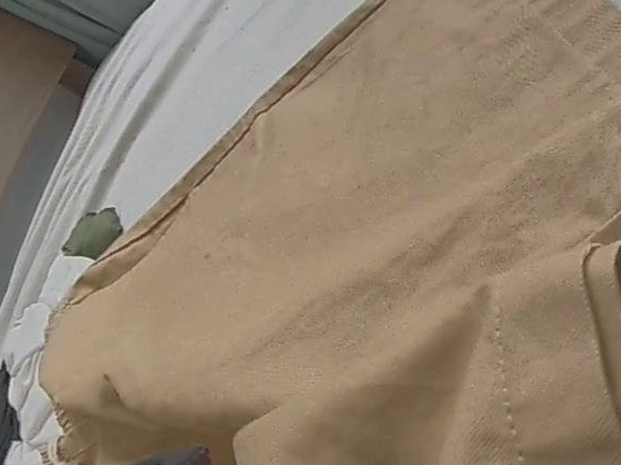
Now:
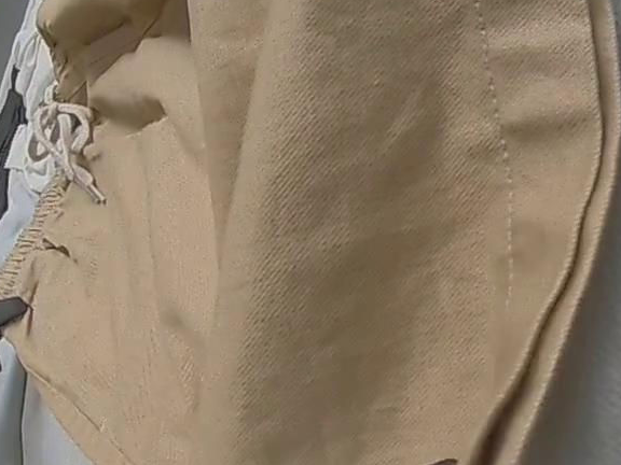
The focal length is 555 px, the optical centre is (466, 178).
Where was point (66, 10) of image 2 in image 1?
[81, 411]
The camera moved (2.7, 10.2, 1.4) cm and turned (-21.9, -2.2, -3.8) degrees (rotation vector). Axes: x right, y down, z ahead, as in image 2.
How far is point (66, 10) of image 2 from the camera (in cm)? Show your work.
In image 1: (81, 411)
Lens distortion: too large to triangulate
Depth by eye ≈ 26.0 cm
